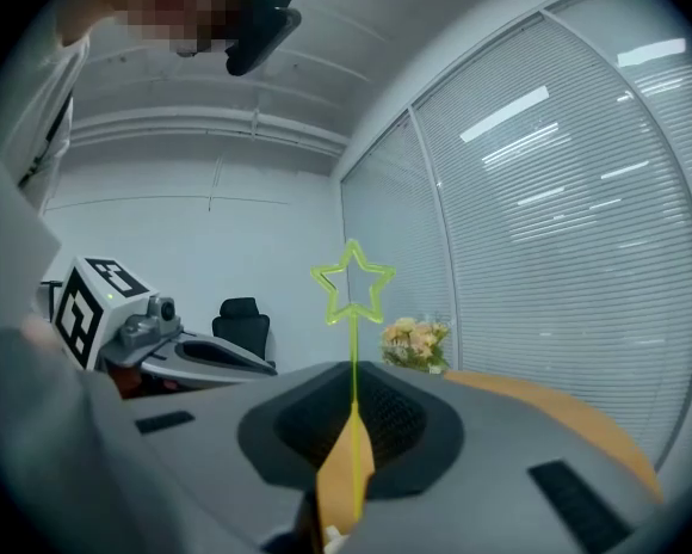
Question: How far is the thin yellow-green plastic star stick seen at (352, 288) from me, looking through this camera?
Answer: About 1.69 meters

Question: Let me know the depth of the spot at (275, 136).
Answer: About 1.39 meters

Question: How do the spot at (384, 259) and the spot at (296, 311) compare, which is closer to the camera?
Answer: The spot at (384, 259)

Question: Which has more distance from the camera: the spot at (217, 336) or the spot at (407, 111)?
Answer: The spot at (217, 336)

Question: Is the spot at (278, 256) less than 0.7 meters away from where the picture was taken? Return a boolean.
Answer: False

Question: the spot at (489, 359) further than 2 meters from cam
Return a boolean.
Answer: False

